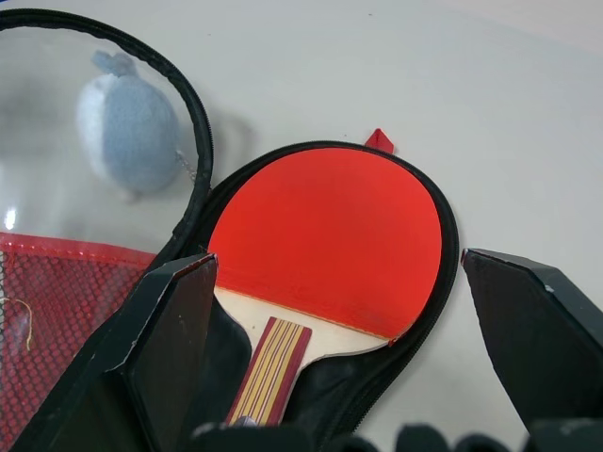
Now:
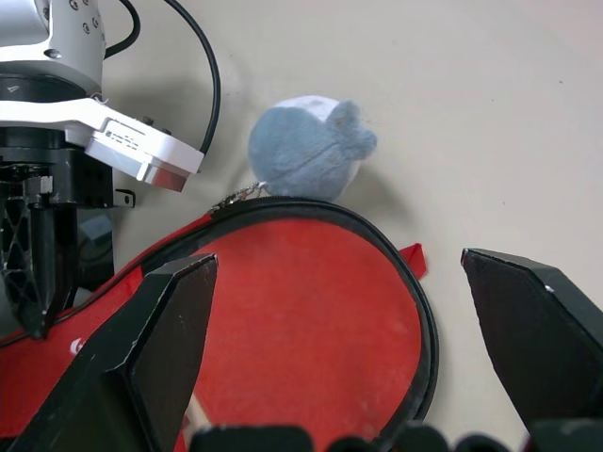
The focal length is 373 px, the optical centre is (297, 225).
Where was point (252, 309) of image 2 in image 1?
hidden
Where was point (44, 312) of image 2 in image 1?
out of view
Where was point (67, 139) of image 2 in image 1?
out of view
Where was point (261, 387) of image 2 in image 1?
hidden
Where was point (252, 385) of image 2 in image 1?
hidden
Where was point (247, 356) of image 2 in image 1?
hidden
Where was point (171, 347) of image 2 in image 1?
on the gripper
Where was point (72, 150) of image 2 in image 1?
out of view
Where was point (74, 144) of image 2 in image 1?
out of view
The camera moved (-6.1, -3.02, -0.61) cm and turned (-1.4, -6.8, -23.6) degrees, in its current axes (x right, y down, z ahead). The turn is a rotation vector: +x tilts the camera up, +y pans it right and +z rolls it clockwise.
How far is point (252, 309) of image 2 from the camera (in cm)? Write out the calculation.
Same point in image 1: hidden, so can't triangulate
Depth by eye ≈ 22.2 cm
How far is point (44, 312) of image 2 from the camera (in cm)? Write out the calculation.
Same point in image 1: out of view, so can't triangulate
Depth by eye ≈ 19.0 cm
